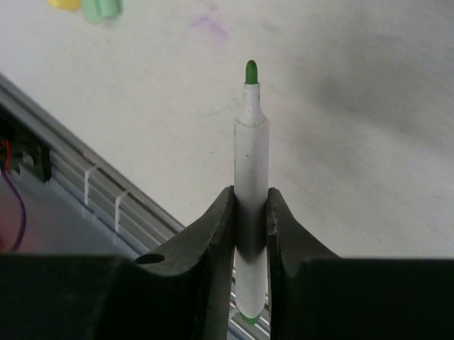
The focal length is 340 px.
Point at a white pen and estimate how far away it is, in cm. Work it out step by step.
Position in the image: (251, 149)
Edges: (234, 190), (267, 190)
Size in pixels = 267 - 234 = 33 px
True size: about 1.3 cm
Distance = focal length * true size / size in pixels = 340 * 1.3 / 33 = 13.4 cm
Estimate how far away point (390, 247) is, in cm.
21.3
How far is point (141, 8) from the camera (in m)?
0.220
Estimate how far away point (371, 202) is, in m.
0.204
